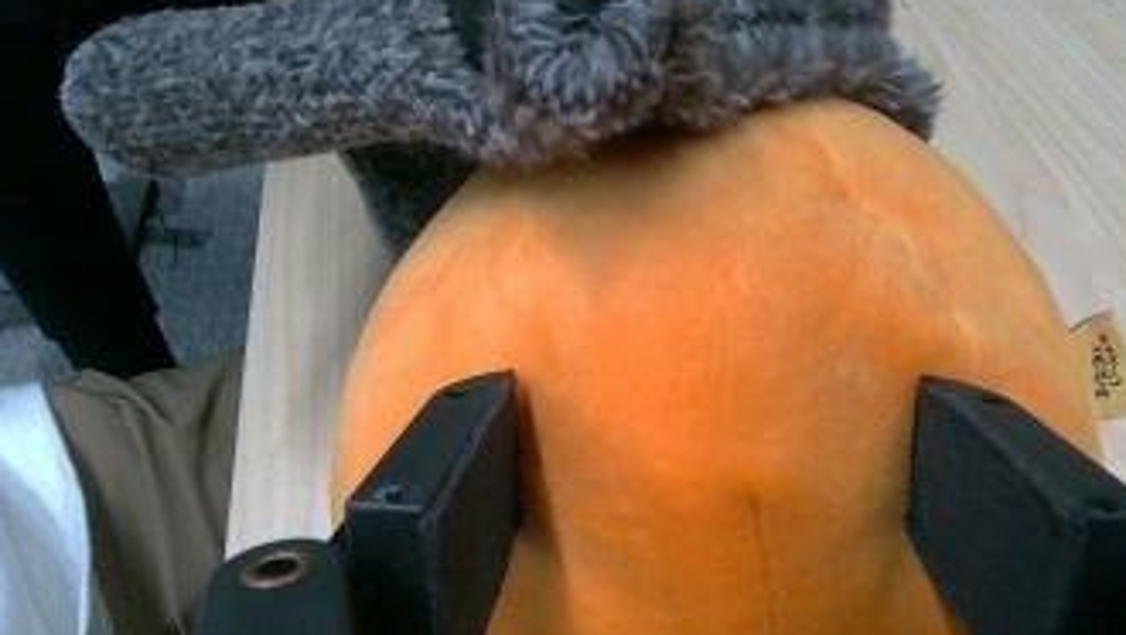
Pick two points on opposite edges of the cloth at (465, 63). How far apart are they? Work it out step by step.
Physical span ≈ 15.0 cm
Edges: (65, 75), (901, 50)
Span in pixels = √((901 - 65)² + (75 - 50)²) = 836 px
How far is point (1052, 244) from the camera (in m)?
0.229
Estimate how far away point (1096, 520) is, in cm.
6.4
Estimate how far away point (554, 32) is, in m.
0.095
